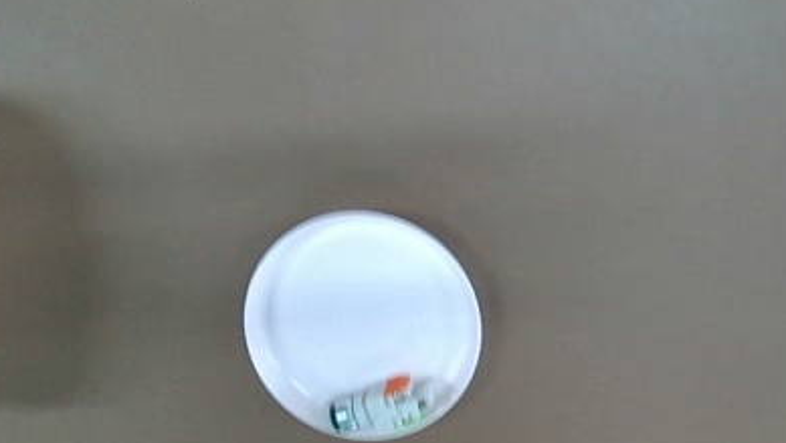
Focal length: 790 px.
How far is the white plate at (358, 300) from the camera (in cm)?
61.8
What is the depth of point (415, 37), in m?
0.56
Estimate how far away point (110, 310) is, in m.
0.63
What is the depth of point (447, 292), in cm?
61.0
